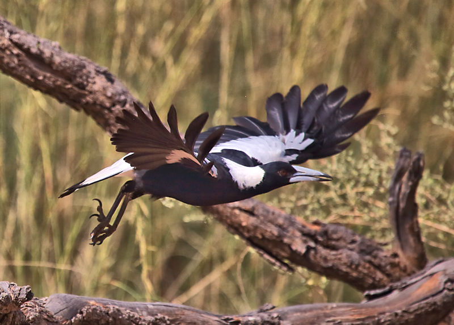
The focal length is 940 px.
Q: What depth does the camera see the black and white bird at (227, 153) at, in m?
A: Looks like 1.421m.
